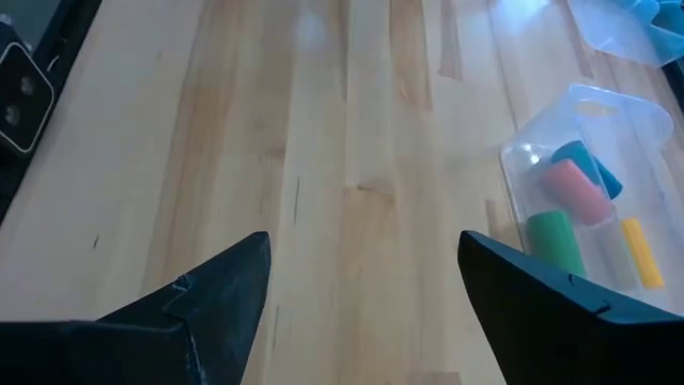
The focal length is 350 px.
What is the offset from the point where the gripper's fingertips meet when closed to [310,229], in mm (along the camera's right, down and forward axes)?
(-32, 7, 126)

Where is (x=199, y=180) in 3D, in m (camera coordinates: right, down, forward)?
(-0.090, -0.007, 0.220)

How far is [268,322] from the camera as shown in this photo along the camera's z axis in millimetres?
205

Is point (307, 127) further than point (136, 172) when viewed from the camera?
Yes

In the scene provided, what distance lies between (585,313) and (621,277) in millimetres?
327

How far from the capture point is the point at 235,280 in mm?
76

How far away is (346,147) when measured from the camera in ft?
0.891

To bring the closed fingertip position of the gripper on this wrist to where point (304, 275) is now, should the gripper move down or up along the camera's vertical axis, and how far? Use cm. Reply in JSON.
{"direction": "down", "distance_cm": 3.5}

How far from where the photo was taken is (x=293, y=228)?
232 millimetres

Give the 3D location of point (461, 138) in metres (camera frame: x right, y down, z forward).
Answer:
(0.111, -0.049, 0.321)

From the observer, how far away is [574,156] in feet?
1.068

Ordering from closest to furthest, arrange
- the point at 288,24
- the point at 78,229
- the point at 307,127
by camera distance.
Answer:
the point at 78,229
the point at 307,127
the point at 288,24

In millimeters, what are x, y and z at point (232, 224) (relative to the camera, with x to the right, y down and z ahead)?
(-68, 20, 218)

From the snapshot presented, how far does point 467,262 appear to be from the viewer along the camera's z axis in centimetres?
10.2

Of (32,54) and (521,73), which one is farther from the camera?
(521,73)

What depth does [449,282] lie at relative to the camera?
260mm

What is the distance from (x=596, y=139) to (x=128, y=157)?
0.474m

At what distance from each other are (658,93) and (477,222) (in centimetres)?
45.3

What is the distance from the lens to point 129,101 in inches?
8.76

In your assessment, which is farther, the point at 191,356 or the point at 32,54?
the point at 32,54

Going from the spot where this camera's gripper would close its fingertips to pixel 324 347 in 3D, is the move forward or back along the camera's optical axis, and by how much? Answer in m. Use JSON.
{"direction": "forward", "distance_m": 0.102}

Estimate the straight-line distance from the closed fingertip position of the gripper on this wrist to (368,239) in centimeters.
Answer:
14.1

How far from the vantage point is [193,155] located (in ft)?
0.737

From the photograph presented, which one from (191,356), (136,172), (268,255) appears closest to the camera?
(191,356)

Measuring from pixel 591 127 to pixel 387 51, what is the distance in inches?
10.76

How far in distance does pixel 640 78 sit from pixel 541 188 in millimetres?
345

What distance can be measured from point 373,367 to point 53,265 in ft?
0.614
